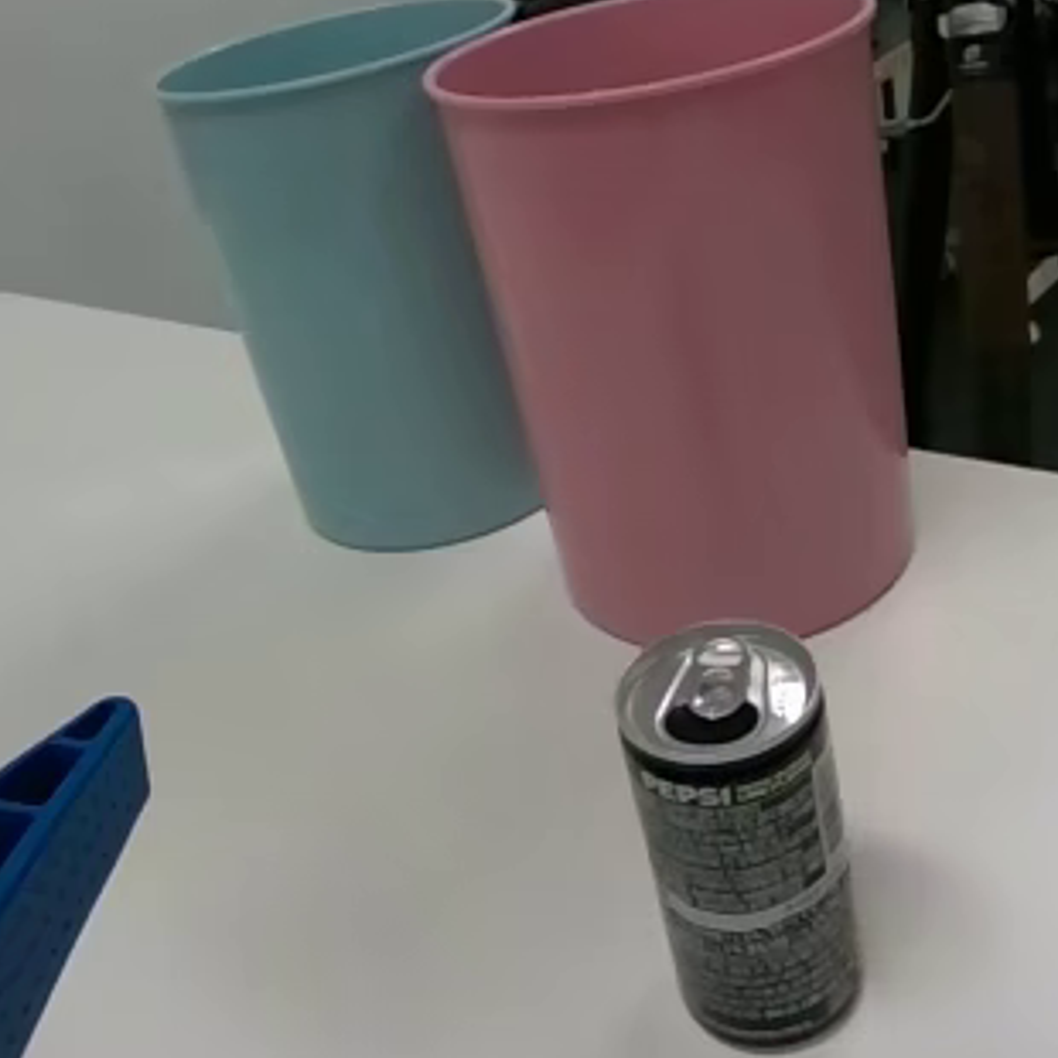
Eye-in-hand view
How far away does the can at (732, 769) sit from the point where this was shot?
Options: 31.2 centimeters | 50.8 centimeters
31.2 centimeters
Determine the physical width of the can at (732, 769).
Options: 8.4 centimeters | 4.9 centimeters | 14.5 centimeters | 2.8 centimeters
4.9 centimeters
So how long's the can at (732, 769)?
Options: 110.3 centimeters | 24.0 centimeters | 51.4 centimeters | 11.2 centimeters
11.2 centimeters
